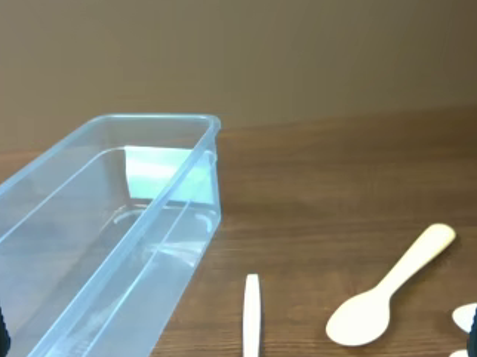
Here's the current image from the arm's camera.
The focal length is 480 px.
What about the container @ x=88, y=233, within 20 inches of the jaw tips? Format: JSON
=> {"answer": true}
